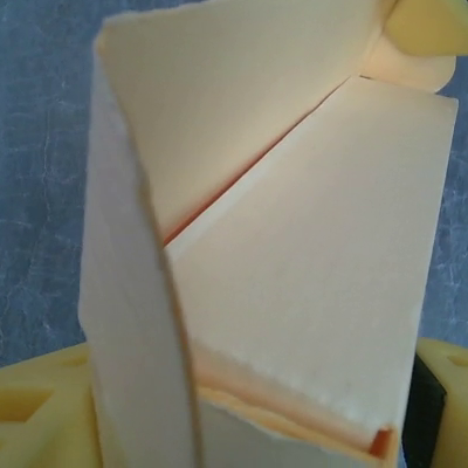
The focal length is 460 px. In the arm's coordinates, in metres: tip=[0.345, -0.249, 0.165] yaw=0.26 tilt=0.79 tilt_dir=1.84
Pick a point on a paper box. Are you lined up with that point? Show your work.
Paper box: at (279, 363)
Going straight down, the gripper lands at: (266, 358)
Offset right in the picture ≈ 0.003 m
Offset up in the picture ≈ -0.001 m
Picture right, in the arm's axes = (cos(yaw), sin(yaw)) = (cos(0.26), sin(0.26)) = (0.966, 0.257)
Picture up, in the arm's axes = (-sin(yaw), cos(yaw)) = (-0.257, 0.966)
Move = offset right × picture right + offset up × picture up = 0.003 × (0.966, 0.257) + (-0.001) × (-0.257, 0.966) = (0.003, 0.000) m
New position = tip + move = (0.345, -0.249) + (0.003, 0.000) = (0.348, -0.249) m
Distance to move = √(0.003² + 0.000²) = 0.003 m
Lined up (within 0.02 m)? 0.003 < 0.02, so yes
